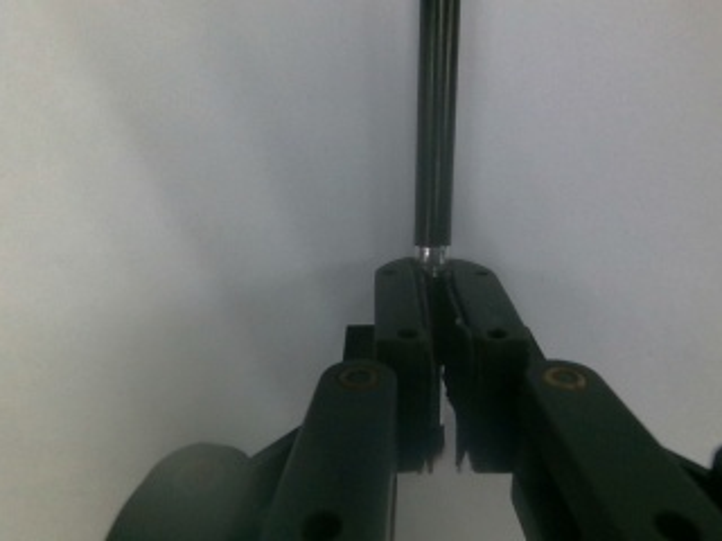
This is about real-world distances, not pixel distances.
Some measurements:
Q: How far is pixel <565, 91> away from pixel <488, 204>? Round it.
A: Approximately 3 cm
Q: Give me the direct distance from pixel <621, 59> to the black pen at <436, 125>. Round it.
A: Approximately 4 cm
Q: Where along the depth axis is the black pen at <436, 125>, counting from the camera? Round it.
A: Approximately 8 cm
